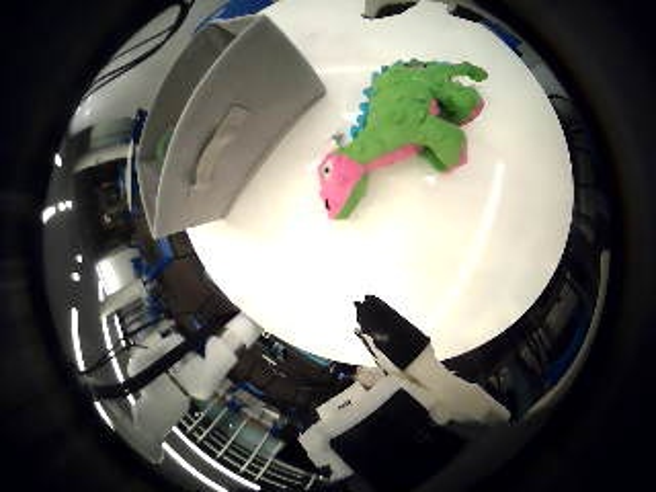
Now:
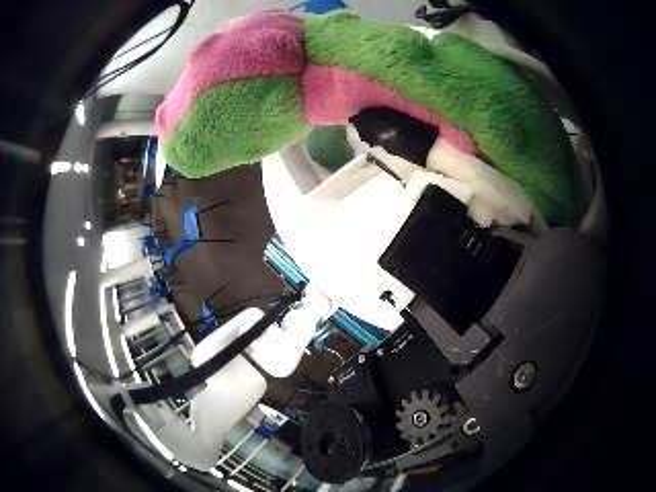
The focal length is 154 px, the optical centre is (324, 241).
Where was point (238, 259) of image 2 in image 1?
hidden
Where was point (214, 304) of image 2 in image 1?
[204, 316]
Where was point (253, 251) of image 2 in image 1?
hidden
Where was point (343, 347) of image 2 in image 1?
hidden
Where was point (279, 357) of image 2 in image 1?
[198, 379]
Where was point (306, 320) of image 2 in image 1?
[221, 350]
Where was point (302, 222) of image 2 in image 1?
[208, 243]
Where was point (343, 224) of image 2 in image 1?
[235, 243]
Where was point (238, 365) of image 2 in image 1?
[164, 382]
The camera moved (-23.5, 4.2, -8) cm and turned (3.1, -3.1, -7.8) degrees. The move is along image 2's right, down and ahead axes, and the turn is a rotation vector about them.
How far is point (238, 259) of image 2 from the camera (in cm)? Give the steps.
Match in image 1: hidden, so can't triangulate
Depth by eye ≈ 195.1 cm
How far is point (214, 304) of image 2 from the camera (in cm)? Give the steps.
Match in image 1: (204, 316)
Lens distortion: too large to triangulate
Depth by eye ≈ 259.0 cm
